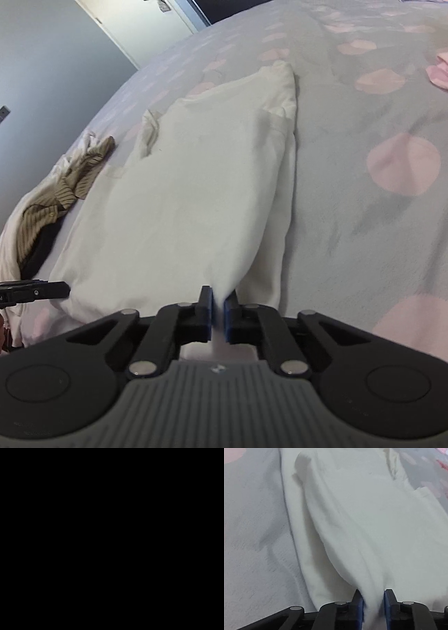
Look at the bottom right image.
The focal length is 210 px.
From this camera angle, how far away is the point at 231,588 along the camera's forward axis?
159mm

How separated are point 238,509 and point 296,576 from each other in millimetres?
98

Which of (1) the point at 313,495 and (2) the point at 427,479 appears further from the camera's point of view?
(2) the point at 427,479

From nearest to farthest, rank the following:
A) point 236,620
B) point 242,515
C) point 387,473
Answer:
1. point 236,620
2. point 242,515
3. point 387,473

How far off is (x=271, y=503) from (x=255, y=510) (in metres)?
0.02

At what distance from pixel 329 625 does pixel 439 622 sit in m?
0.05

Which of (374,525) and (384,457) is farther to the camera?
(384,457)

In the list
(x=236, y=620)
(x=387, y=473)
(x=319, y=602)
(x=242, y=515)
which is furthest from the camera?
(x=387, y=473)

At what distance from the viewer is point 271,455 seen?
28.2 cm

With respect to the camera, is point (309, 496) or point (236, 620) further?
point (309, 496)

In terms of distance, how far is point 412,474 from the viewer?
20.09 inches

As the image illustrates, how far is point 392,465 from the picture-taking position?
0.44m

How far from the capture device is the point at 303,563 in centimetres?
19.7

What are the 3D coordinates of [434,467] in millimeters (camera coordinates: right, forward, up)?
(370, 691, 283)

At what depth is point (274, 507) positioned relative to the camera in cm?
23.0

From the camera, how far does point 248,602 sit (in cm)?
16.0

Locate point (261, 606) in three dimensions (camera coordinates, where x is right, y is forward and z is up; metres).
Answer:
(-0.066, 0.163, -0.057)

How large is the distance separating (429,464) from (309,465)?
622 mm

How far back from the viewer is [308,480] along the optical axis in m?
0.20

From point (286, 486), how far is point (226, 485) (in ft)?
0.26

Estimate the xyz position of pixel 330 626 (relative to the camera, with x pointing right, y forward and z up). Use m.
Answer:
(-0.003, 0.078, -0.035)

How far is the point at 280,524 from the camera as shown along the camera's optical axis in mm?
221

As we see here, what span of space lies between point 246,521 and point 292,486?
0.247 feet
